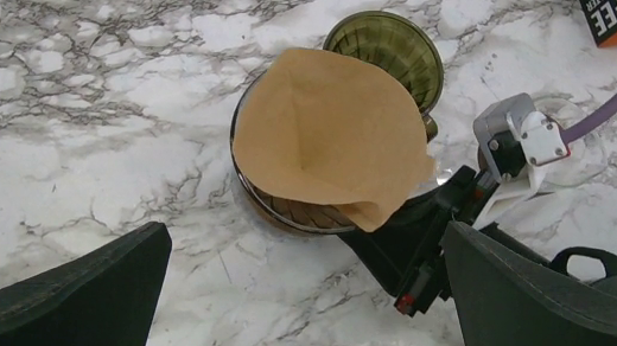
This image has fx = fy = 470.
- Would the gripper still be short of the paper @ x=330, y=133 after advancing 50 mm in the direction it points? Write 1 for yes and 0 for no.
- 1
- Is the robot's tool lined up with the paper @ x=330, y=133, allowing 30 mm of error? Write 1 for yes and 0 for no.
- 0
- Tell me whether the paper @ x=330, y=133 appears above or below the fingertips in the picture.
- above
